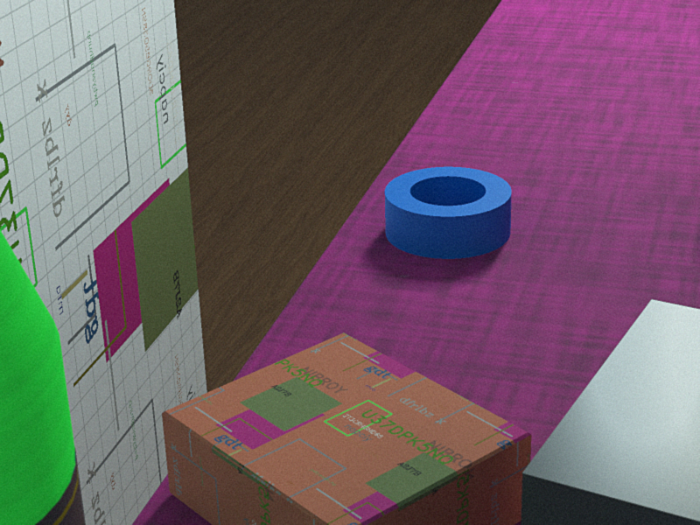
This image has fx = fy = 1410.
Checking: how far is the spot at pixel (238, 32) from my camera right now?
Approximately 155.6 inches.
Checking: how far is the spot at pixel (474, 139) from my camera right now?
Approximately 27.5 inches.
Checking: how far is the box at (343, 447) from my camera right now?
Approximately 15.8 inches.
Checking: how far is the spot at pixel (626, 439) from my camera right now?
Approximately 12.0 inches.
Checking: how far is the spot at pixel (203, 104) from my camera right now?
Approximately 134.7 inches.
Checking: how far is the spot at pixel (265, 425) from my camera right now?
Approximately 16.2 inches.
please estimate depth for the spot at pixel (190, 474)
Approximately 16.5 inches.
